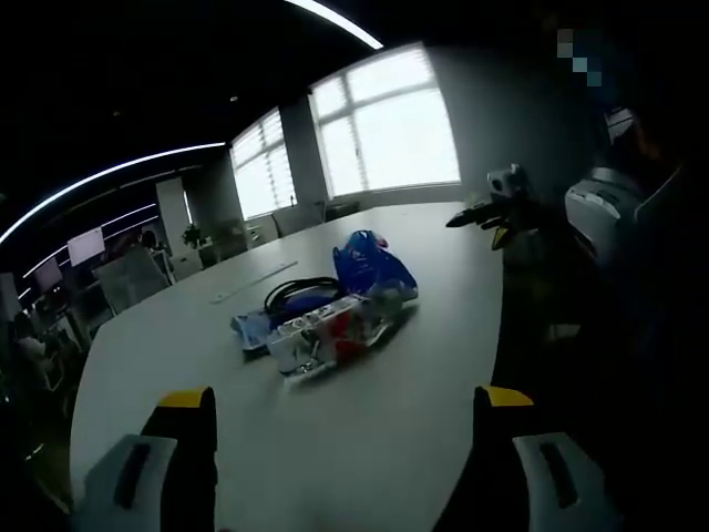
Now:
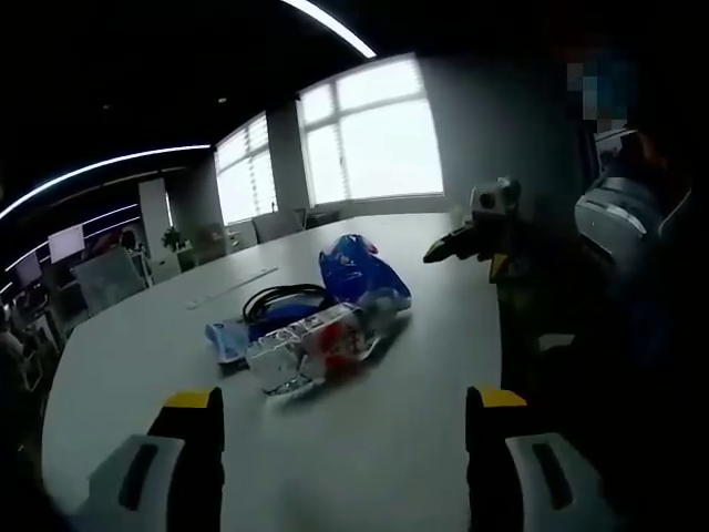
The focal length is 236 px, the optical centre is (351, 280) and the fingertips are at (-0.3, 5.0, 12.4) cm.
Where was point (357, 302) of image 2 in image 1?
[365, 293]
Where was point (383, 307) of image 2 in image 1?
[390, 298]
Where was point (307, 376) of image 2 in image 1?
[320, 359]
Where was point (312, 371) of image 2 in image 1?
[324, 355]
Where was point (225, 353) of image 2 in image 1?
[249, 341]
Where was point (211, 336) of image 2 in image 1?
[235, 327]
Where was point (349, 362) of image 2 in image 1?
[358, 347]
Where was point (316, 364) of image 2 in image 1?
[327, 348]
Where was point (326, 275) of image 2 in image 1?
[339, 269]
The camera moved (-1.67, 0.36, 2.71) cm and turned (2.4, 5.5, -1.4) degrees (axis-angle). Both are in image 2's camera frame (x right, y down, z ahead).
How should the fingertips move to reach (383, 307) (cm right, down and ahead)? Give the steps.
In image 1: (390, 298)
Lens distortion: small
With the camera's turn undone = (390, 298) rotated by (-2.4, -5.5, 1.4) degrees = (367, 308)
Shift in x = 367 − 383 = -16 px
Pixels from centre = 367 − 351 = 16 px
Depth = (focal length × move right − pixels from centre × move ahead) ÷ shift = (236 × (-1.67) − 16 × 2.71) ÷ (-16) = (-394.12 − 43.36) ÷ (-16) = -437.48 ÷ (-16) = 27.3 cm
Right of the camera = (x − centre x) × depth ÷ focal length = (383 − 351) × 27.3 ÷ 236 = 3.7 cm
Down from the camera = (y − centre y) × depth ÷ focal length = (307 − 280) × 27.3 ÷ 236 = 3.1 cm
Offset = (right, down, depth) − fingertips = (3.7, 3.1, 27.3) − (-0.3, 5.0, 12.4) = (4.0, -1.9, 14.9) cm
If I closed now, would that point be between the fingertips? no
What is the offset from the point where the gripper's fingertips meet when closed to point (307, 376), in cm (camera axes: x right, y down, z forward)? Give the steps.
In image 1: (320, 359)
Lens distortion: too large to triangulate
Depth by eye ≈ 20.3 cm
Right of the camera ≈ -4.0 cm
Down from the camera ≈ 8.8 cm
Offset = (right, down, depth) − fingertips = (-4.0, 8.8, 20.3) − (-0.3, 5.0, 12.4) = (-3.7, 3.8, 7.9) cm
If I closed now, would that point be between the fingertips? no
